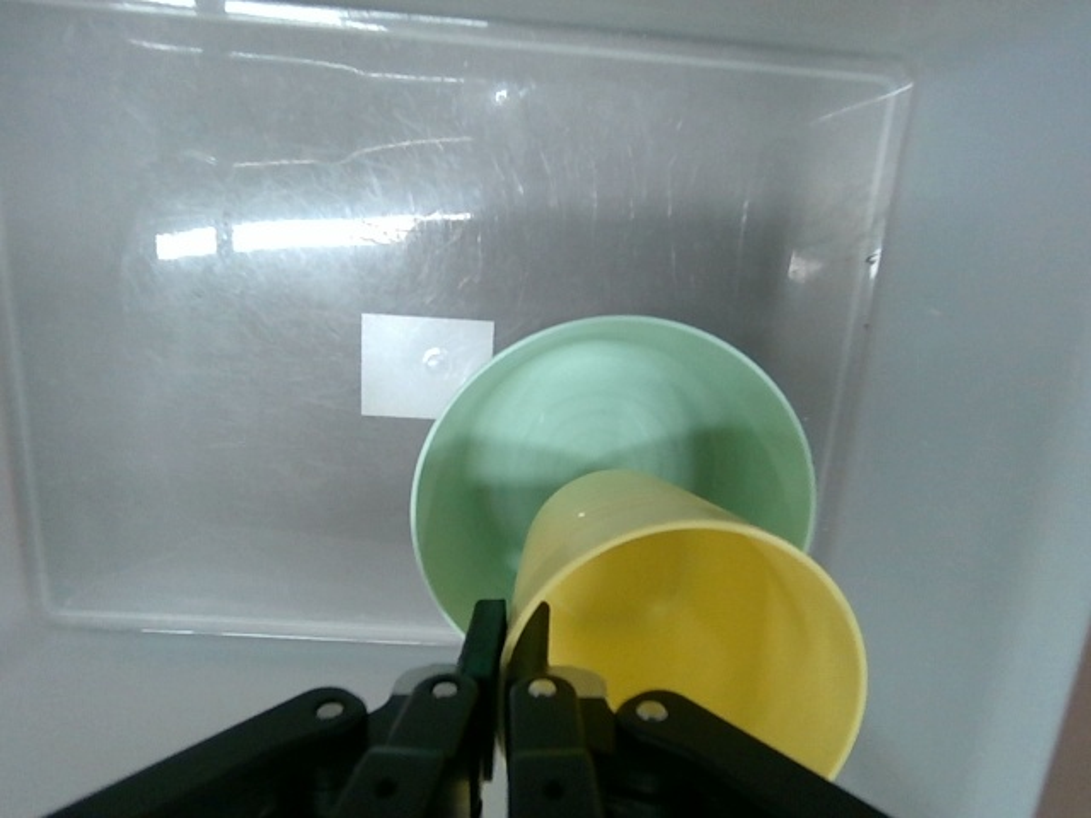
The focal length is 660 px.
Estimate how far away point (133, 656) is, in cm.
23.7
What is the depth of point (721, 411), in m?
0.22
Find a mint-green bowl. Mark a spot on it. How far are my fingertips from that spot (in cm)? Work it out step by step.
Where the fingertips would meet: at (509, 666), depth ≈ 16.4 cm
Mint-green bowl: at (638, 392), depth ≈ 23.4 cm
Forward = object depth - fingertip depth = 23.4 - 16.4 = 7.0 cm
Right of the fingertips ≈ 4.1 cm
Down from the fingertips ≈ -7.1 cm
Straight-line distance = sqrt(forward^2 + right^2 + down^2) = sqrt(7.0^2 + 4.1^2 + (-7.1)^2) = 10.8 cm
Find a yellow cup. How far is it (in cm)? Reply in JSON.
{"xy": [672, 595], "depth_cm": 21.1}
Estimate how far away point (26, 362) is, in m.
0.22
